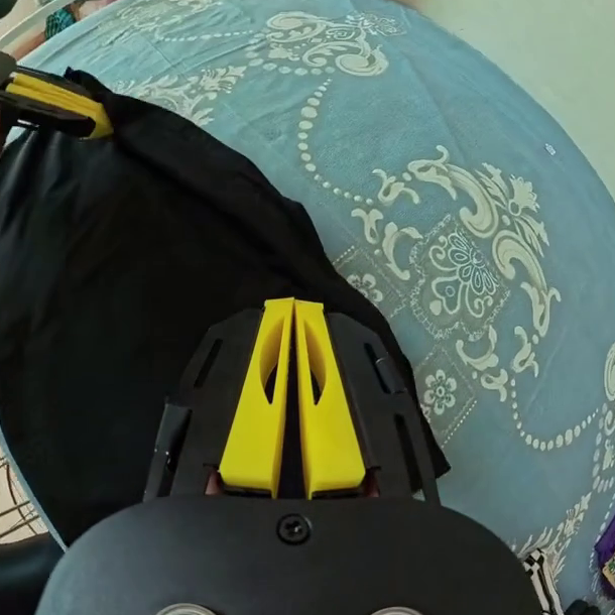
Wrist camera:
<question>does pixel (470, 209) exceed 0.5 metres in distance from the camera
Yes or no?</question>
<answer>no</answer>
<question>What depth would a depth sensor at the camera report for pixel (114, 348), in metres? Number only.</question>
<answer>0.219</answer>
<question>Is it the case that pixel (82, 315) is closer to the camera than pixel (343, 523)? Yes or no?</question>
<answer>no</answer>
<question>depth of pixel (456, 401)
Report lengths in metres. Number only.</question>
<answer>0.256</answer>
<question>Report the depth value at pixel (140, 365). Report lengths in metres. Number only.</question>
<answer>0.220</answer>
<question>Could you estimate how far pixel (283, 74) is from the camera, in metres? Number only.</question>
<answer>0.335</answer>
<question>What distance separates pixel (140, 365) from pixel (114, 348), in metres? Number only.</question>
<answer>0.032</answer>
